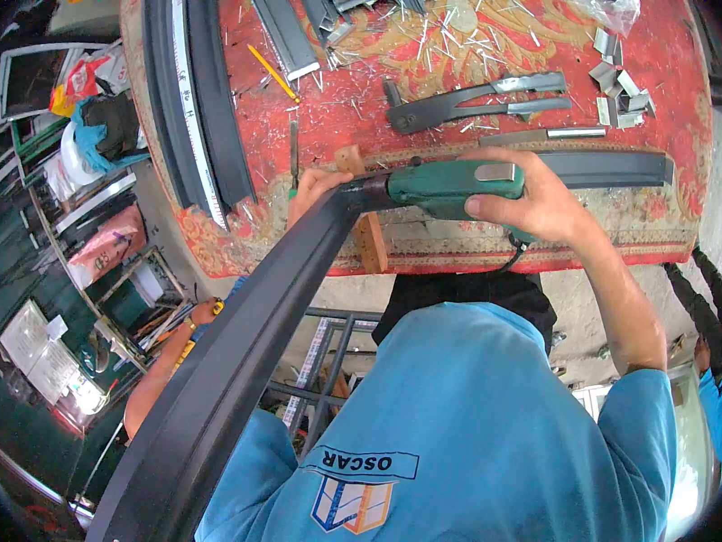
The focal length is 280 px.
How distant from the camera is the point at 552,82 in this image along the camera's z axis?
0.727ft

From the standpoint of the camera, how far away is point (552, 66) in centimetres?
22.1

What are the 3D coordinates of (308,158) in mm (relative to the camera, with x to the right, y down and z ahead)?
(-84, -180, 412)

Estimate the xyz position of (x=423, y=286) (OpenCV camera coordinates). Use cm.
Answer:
(14.5, 3.7, 62.9)

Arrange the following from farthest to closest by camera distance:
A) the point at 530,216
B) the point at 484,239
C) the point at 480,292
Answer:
the point at 480,292 > the point at 484,239 > the point at 530,216

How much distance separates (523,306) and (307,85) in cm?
56.3

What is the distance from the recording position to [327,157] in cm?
40.5

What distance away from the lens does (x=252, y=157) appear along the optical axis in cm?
44.0

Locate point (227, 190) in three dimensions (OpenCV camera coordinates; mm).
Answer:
(-242, -143, 444)

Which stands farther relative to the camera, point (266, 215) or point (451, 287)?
point (451, 287)

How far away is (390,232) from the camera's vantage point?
0.459 m

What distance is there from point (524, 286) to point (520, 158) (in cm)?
40.3

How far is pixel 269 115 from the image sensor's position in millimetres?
383

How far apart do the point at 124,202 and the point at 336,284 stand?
1.944 m

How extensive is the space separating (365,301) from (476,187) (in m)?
1.442

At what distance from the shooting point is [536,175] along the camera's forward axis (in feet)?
0.662

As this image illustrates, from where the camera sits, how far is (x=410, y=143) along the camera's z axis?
360 mm

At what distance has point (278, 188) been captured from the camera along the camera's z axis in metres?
0.465

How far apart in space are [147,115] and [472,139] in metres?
0.667

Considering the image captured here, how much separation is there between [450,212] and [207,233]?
568mm

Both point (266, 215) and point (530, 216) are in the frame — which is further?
point (266, 215)

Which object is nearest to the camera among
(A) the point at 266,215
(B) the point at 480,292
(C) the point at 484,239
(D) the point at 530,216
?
(D) the point at 530,216

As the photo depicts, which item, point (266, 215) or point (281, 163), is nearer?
point (281, 163)
